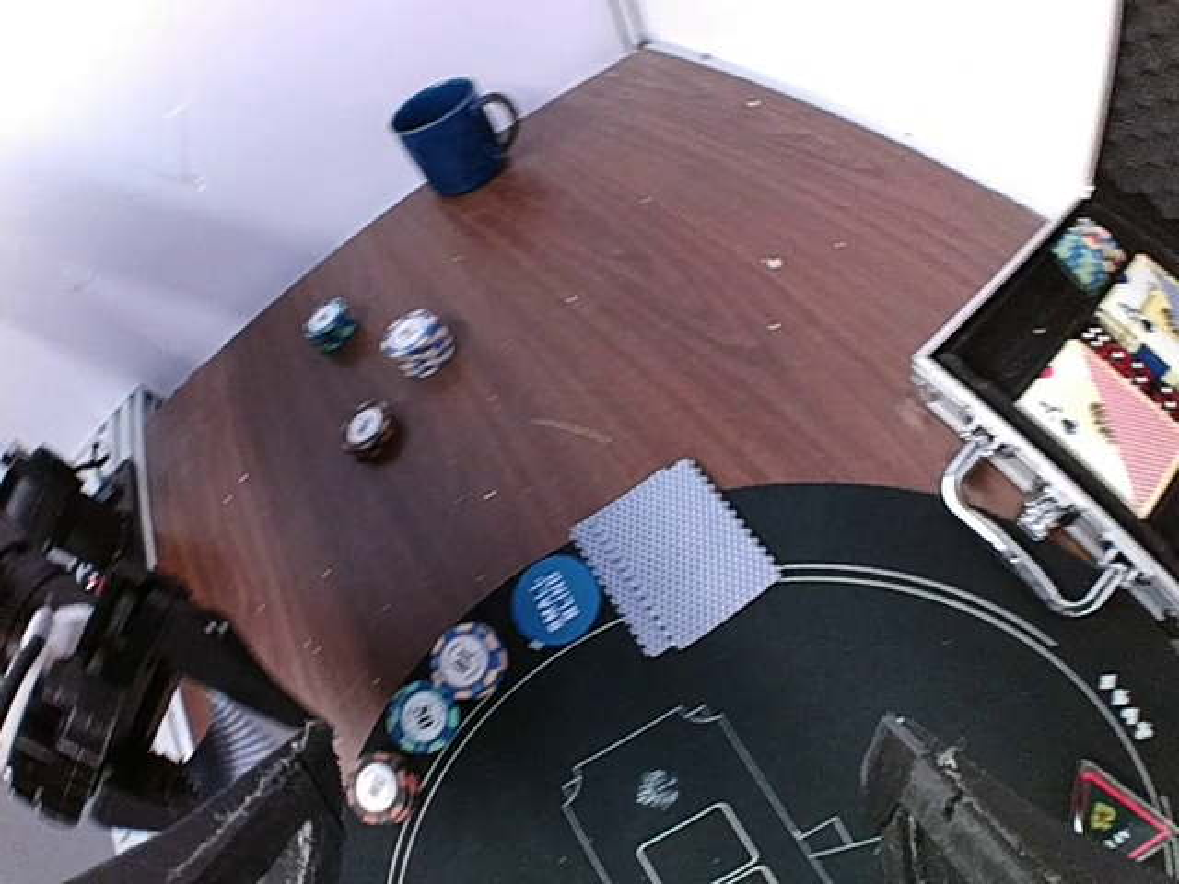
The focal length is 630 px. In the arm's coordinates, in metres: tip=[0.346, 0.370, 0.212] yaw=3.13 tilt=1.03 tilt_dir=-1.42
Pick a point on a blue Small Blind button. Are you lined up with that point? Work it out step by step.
Blue Small Blind button: pixel (553, 601)
Where the gripper would land if it went straight down: (728, 790)
Gap right in the image ≈ -0.081 m
Gap up in the image ≈ 0.101 m
Image right, in the arm's axes = (cos(yaw), sin(yaw)) = (cos(3.13), sin(3.13)) = (-1.000, 0.012)
Image up, in the arm's axes = (-sin(yaw), cos(yaw)) = (-0.012, -1.000)
Move = gap right × image right + gap up × image up = -0.081 × (-1.000, 0.012) + 0.101 × (-0.012, -1.000) = (0.080, -0.102) m
Target = tip + move = (0.346, 0.370) + (0.080, -0.102) = (0.426, 0.268) m
Length of the move = √(0.080² + (-0.102)²) = 0.130 m
Lined up (within 0.02 m)? 0.130 ≥ 0.02, so no
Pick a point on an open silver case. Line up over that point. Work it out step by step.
Open silver case: pixel (1087, 369)
Where the gripper would land if it went straight down: (728, 790)
Gap right in the image ≈ 0.227 m
Gap up in the image ≈ 0.170 m
Image right, in the arm's axes = (cos(yaw), sin(yaw)) = (cos(3.13), sin(3.13)) = (-1.000, 0.012)
Image up, in the arm's axes = (-sin(yaw), cos(yaw)) = (-0.012, -1.000)
Move = gap right × image right + gap up × image up = 0.227 × (-1.000, 0.012) + 0.170 × (-0.012, -1.000) = (-0.229, -0.167) m
Target = tip + move = (0.346, 0.370) + (-0.229, -0.167) = (0.117, 0.203) m
Length of the move = √((-0.229)² + (-0.167)²) = 0.283 m
Lined up before the move (within 0.02 m)? 0.283 ≥ 0.02, so no
